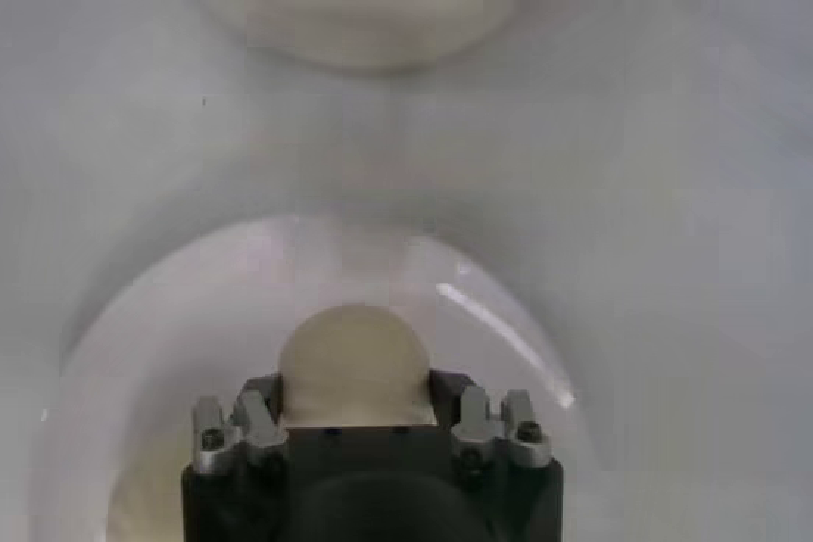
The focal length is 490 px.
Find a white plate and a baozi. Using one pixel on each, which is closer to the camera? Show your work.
White plate: at (167, 355), depth ≈ 31.9 cm
Baozi: at (355, 363), depth ≈ 23.1 cm
Compare the depths: 23.1 < 31.9
Closer to the camera: baozi
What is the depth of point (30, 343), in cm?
32.5
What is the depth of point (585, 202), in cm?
36.5
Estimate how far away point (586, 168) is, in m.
0.368
